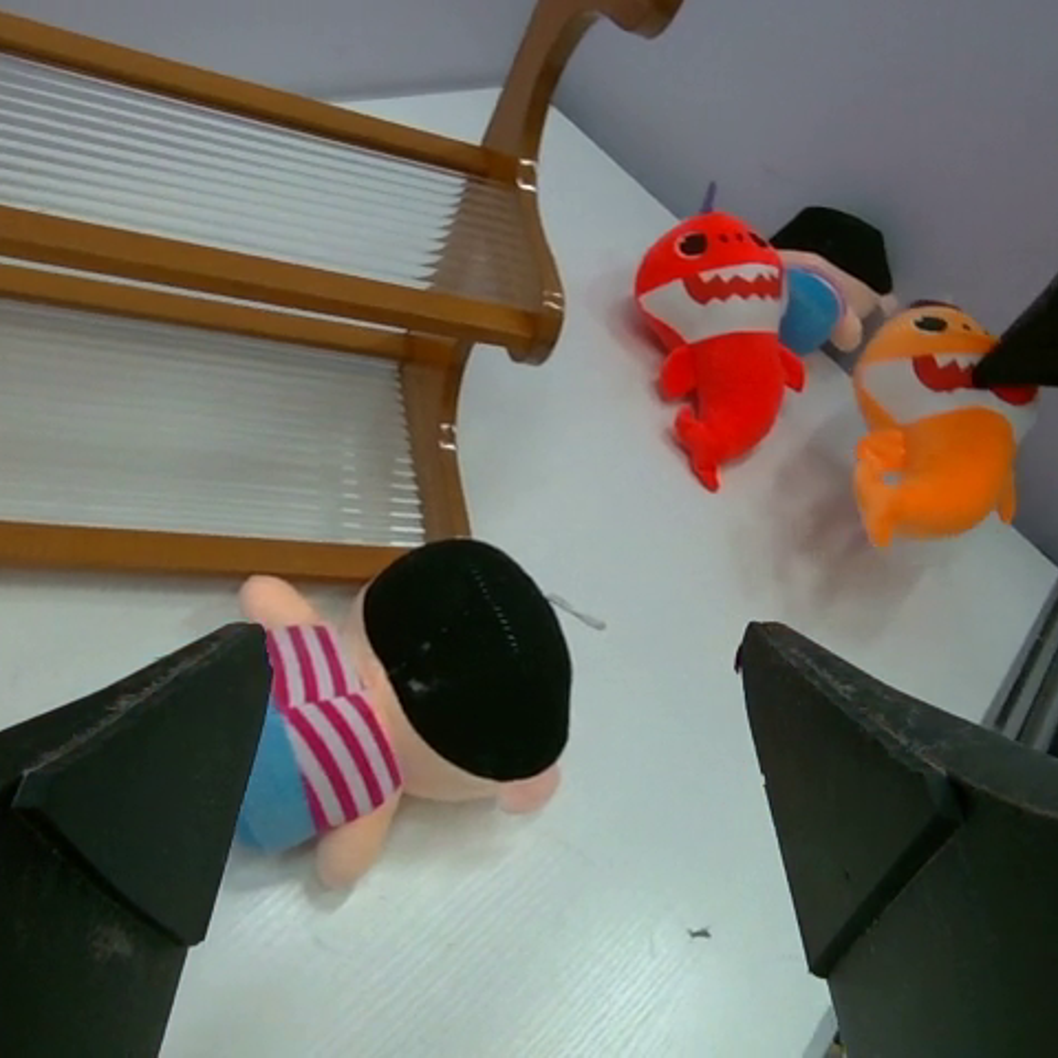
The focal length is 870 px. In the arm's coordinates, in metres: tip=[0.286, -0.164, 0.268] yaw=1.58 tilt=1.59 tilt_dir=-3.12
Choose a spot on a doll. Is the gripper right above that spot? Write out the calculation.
Doll: pixel (422, 695)
Going straight down, the gripper lands at: (277, 984)
Offset right in the image ≈ 0.027 m
Offset up in the image ≈ 0.091 m
Image right, in the arm's axes = (cos(yaw), sin(yaw)) = (cos(1.58), sin(1.58)) = (-0.009, 1.000)
Image up, in the arm's axes = (-sin(yaw), cos(yaw)) = (-1.000, -0.009)
Move = offset right × image right + offset up × image up = 0.027 × (-0.009, 1.000) + 0.091 × (-1.000, -0.009) = (-0.091, 0.026) m
Goal = tip + move = (0.286, -0.164) + (-0.091, 0.026) = (0.195, -0.138) m
Distance to move = √((-0.091)² + 0.026²) = 0.095 m
Lined up (within 0.02 m)? 0.095 ≥ 0.02, so no
